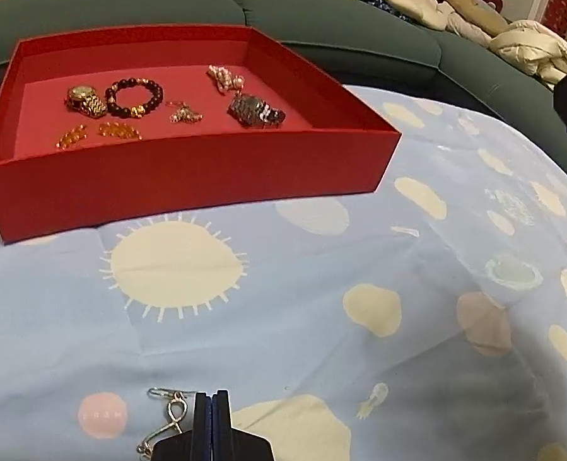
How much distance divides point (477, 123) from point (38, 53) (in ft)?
1.784

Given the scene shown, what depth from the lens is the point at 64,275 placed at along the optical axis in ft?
0.525

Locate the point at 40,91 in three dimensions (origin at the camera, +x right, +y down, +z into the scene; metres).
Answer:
(-0.211, -0.140, 0.294)

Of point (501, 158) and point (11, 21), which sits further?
point (11, 21)

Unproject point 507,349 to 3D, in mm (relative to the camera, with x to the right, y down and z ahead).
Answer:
(137, 62, 200)

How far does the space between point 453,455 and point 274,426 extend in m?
0.086

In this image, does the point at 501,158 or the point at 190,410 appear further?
the point at 501,158

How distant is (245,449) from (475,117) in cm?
58.3

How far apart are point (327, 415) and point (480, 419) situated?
3.35 inches

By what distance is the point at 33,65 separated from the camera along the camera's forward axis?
0.295 metres

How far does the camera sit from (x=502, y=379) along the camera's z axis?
7.17 inches

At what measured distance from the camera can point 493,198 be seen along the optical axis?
1.110ft

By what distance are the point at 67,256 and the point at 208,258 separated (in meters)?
0.070

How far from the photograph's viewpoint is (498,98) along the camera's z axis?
977mm

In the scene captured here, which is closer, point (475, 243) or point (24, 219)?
point (24, 219)

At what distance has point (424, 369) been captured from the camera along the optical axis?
6.82 inches

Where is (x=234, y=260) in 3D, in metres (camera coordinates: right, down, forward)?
(-0.024, 0.015, 0.192)

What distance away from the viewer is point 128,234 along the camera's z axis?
0.616ft

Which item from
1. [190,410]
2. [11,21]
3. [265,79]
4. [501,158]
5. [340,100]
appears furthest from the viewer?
[11,21]

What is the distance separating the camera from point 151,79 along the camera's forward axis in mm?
340

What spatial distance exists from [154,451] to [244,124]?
0.858 ft

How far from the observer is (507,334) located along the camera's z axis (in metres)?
0.208

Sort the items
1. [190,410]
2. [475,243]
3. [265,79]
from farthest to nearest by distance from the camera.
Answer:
[265,79], [475,243], [190,410]
